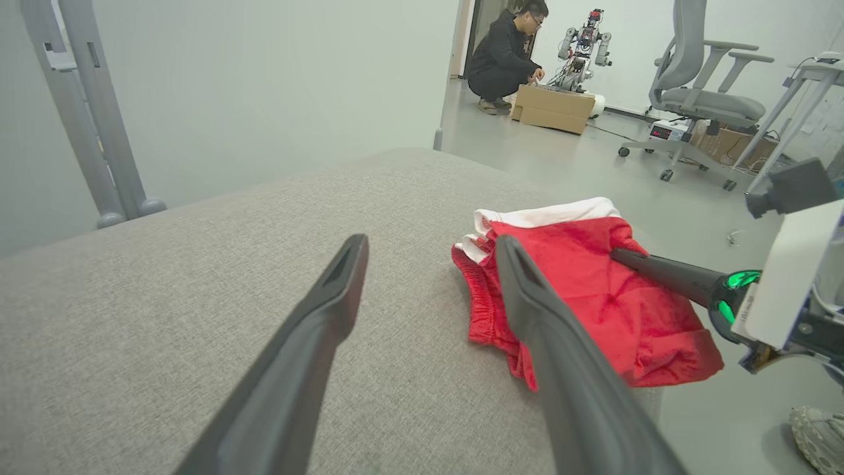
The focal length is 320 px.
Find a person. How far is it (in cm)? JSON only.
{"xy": [504, 56], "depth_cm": 263.9}
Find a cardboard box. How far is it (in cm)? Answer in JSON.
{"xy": [551, 109], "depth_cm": 258.5}
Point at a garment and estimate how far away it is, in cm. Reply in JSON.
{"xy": [593, 291], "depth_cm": 24.0}
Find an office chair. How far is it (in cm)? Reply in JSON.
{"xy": [698, 98], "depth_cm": 180.2}
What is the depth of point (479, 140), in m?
2.15
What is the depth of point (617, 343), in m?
0.22
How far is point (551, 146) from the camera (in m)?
2.24
